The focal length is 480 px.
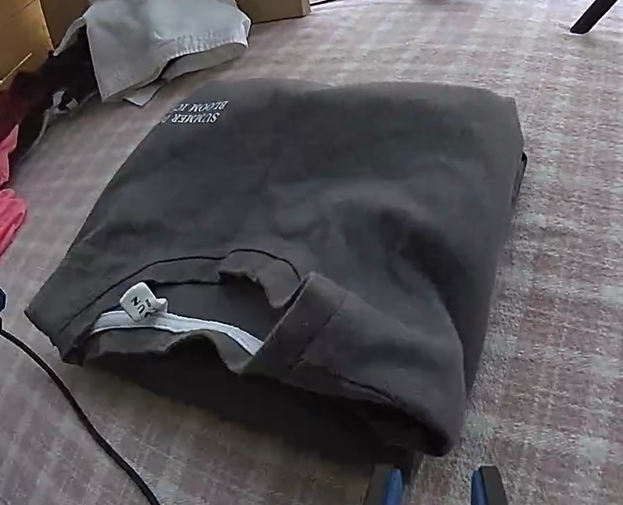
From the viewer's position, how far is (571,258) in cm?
20.8

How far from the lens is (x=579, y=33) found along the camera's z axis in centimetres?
36.8

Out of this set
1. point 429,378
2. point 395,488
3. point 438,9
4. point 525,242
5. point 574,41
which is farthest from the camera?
point 438,9

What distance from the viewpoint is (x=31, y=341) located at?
321 mm

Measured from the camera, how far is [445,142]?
23.3cm

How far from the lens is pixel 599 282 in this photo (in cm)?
19.4

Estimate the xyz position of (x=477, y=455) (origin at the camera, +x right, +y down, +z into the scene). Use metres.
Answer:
(0.063, 0.078, 0.166)

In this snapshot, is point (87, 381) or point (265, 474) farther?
point (87, 381)

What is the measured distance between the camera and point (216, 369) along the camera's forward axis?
8.95 inches

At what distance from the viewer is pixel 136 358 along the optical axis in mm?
250

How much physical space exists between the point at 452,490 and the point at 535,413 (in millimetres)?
46

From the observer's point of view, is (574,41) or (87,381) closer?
(87,381)

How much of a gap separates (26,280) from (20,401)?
0.13 meters

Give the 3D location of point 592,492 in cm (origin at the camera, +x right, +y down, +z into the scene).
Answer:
(10.2, 8.8, 13.9)

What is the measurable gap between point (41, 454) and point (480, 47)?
1.495ft

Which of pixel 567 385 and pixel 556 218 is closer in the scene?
pixel 567 385

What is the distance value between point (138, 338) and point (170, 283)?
0.03 meters

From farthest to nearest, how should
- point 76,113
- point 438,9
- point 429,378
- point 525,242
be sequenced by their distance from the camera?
point 76,113, point 438,9, point 525,242, point 429,378

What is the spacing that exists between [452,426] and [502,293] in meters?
0.08

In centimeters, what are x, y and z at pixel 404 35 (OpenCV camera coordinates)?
(7.7, -21.6, 43.4)

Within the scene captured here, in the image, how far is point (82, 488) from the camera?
0.23m

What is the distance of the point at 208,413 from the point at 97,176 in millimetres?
311

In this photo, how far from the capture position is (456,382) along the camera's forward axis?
0.16 metres
